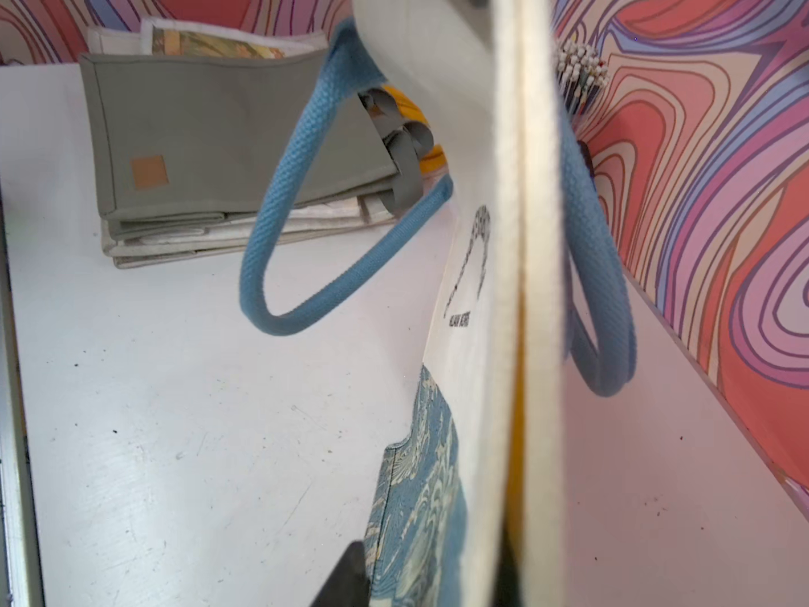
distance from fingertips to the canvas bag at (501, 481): 4 cm
